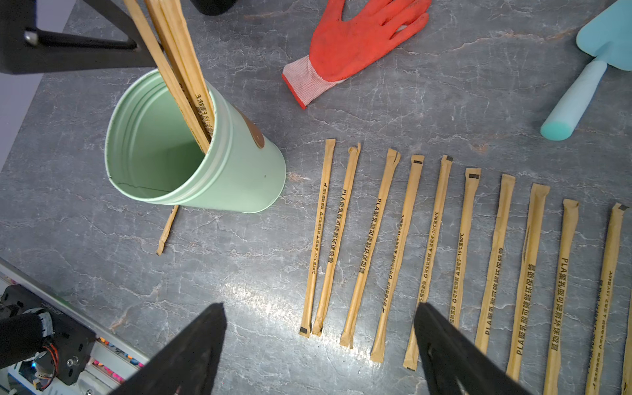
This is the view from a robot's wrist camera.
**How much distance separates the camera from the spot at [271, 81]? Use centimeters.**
Estimated at 33.9 cm.

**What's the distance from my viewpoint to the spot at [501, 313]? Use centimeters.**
It's about 24.5 cm away.

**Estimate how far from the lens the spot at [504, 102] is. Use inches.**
Its depth is about 10.7 in.

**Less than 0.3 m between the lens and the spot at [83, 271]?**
no

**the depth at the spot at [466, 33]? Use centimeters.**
Roughly 29.2 cm from the viewpoint.

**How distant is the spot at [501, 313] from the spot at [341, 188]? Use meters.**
My estimate is 0.221 m.

